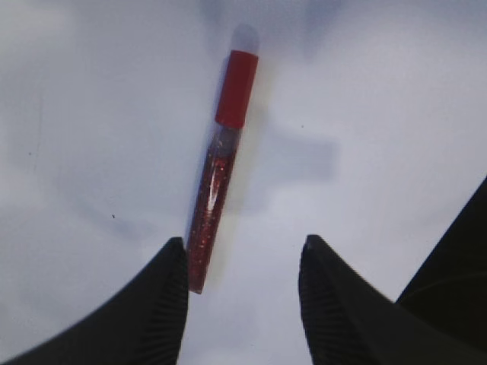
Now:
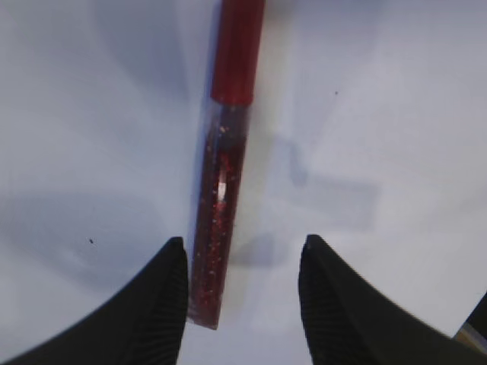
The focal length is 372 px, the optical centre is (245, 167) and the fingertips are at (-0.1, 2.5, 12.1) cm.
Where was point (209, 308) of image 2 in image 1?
[197, 275]
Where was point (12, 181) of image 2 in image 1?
[53, 156]
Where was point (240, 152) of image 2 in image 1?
[231, 160]
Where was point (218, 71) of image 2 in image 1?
[221, 102]
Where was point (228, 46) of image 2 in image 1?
[229, 85]
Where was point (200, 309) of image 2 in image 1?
[190, 275]
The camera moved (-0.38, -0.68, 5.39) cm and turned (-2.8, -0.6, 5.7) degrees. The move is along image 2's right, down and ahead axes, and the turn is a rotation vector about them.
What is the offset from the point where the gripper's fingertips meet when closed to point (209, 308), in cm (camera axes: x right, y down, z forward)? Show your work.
Match in image 1: (197, 275)
Lens distortion: small
With the camera's turn undone = (197, 275) rotated by (2.8, 0.6, -5.7) degrees = (211, 259)
Parallax in y = 259 − 308 = -49 px
Pixels from centre = 259 − 167 = 92 px
Depth = (focal length × move down − pixels from centre × move ahead) ÷ parallax = (372 × (-0.68) − 92 × 5.39) ÷ (-49) = (-252.96 − 495.88) ÷ (-49) = -748.84 ÷ (-49) = 15.3 cm
Right of the camera = (x − centre x) × depth ÷ focal length = (209 − 245) × 15.3 ÷ 372 = -1.5 cm
Down from the camera = (y − centre y) × depth ÷ focal length = (308 − 167) × 15.3 ÷ 372 = 5.8 cm
Offset = (right, down, depth) − fingertips = (-1.5, 5.8, 15.3) − (-0.1, 2.5, 12.1) = (-1.4, 3.3, 3.2) cm
Would the fingertips close on that exact spot? no
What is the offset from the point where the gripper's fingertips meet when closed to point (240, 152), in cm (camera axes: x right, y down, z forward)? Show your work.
Match in image 1: (231, 160)
Lens distortion: small
With the camera's turn undone = (231, 160) rotated by (2.8, 0.6, -5.7) degrees = (233, 143)
Parallax in y = 143 − 152 = -9 px, too small to triangulate
Estimated depth ≈ 12.8 cm
Right of the camera = (x − centre x) × depth ÷ focal length = (240 − 245) × 12.8 ÷ 372 = -0.2 cm
Down from the camera = (y − centre y) × depth ÷ focal length = (152 − 167) × 12.8 ÷ 372 = -0.5 cm
Offset = (right, down, depth) − fingertips = (-0.2, -0.5, 12.8) − (-0.1, 2.5, 12.1) = (-0.1, -3.0, 0.7) cm
Would the fingertips close on that exact spot? no
